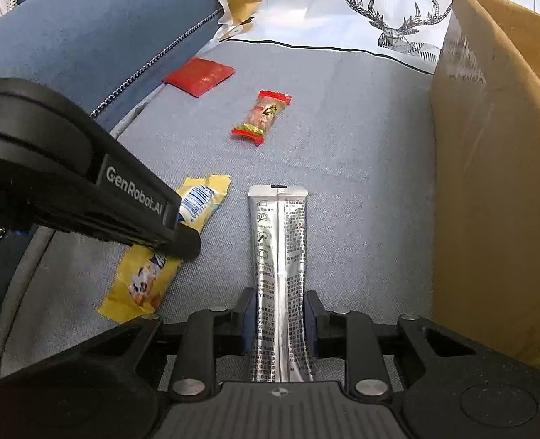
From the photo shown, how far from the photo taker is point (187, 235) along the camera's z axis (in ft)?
0.547

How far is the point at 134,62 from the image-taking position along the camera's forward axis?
0.937ft

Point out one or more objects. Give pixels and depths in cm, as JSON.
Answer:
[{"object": "silver foil stick sachet", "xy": [279, 253], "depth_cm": 16.7}]

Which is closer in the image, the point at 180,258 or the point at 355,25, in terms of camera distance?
the point at 180,258

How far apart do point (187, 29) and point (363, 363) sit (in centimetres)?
43.7

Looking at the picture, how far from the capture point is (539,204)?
0.073 metres

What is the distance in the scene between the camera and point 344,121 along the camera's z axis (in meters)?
0.260

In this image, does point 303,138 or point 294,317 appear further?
point 303,138

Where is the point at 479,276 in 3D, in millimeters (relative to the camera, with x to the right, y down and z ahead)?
(90, 25, 111)

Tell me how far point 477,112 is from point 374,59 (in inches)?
8.76

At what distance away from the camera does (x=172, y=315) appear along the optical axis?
0.171 meters

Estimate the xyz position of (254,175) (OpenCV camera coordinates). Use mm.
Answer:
(-12, -32, 229)

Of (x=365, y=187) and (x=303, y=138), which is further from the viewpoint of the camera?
(x=303, y=138)

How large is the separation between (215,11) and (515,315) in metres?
0.522

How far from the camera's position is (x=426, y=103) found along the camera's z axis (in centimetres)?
27.4

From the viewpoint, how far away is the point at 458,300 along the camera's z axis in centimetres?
12.6

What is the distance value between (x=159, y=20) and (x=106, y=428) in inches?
15.39

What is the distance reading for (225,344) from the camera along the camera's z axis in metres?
0.092
